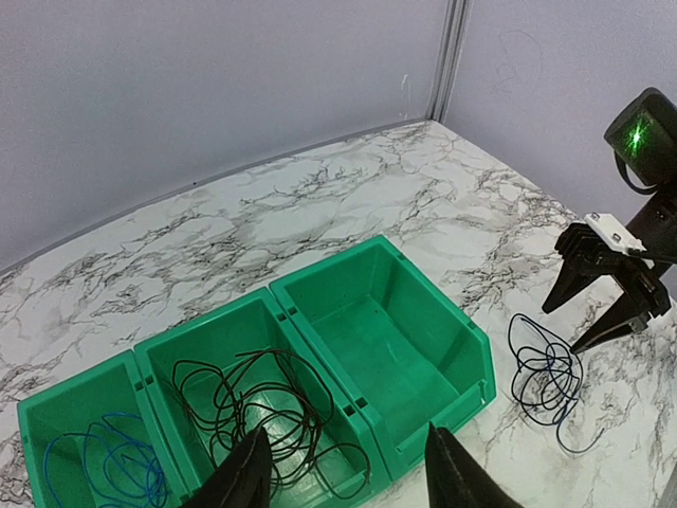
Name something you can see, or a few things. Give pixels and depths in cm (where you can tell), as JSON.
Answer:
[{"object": "black cable", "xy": [308, 423]}, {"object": "table", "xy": [545, 376], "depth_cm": 32.4}, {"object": "lighter blue cable", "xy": [107, 465]}]

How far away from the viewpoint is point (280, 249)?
42.6 cm

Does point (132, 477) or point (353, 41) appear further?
point (353, 41)

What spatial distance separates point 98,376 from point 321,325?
21.3cm

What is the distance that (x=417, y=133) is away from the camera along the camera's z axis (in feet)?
2.180

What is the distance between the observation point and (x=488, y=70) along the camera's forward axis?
1.999ft

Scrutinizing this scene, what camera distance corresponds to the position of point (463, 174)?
575mm

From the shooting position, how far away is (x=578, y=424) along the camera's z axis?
0.934 ft

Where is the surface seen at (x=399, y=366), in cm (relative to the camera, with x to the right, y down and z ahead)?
(5.2, 10.0, 32.8)

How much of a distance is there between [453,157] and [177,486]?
2.050 ft

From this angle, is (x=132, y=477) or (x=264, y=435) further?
(x=132, y=477)

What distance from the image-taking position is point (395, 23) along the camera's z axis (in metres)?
0.544

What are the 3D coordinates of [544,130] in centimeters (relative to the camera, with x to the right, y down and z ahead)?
(37.5, -24.5, 57.0)

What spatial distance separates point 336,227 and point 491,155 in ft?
1.442

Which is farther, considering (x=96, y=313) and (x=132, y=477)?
(x=96, y=313)

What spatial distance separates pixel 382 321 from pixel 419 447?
0.482 feet

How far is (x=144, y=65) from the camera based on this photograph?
364mm

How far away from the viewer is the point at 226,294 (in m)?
0.375
